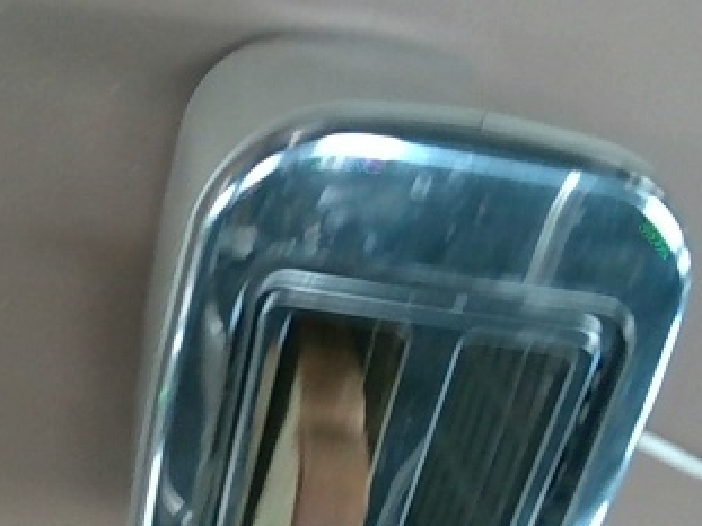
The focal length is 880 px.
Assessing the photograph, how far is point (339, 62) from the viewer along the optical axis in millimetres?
412

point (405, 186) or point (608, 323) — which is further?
point (608, 323)

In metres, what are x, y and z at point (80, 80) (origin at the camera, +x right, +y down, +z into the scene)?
(-0.124, -0.083, 0.390)

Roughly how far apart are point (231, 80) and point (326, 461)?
0.185 m

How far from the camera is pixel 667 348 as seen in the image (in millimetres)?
276

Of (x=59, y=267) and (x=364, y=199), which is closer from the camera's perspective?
(x=364, y=199)

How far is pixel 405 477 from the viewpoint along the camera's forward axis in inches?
10.98

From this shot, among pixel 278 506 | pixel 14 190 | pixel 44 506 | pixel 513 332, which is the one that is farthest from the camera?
pixel 44 506

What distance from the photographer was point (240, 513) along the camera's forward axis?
0.271 metres

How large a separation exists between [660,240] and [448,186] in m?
0.065

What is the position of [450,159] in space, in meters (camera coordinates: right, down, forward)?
(0.026, -0.028, 0.245)

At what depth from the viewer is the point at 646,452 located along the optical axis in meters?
0.527

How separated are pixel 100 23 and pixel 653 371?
26.8cm

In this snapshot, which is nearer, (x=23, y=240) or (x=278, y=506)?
(x=278, y=506)

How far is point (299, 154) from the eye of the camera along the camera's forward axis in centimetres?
23.7

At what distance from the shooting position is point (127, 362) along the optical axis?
0.444m

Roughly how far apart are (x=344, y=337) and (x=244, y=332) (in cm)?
3.3

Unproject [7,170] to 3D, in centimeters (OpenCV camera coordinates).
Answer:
(-16.2, -4.4, 39.7)

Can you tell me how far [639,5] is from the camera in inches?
16.96

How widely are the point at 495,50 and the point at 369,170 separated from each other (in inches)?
8.18

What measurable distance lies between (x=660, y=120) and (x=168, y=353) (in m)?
0.300

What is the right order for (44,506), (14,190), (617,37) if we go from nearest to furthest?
(14,190), (617,37), (44,506)

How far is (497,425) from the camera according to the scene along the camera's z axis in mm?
313
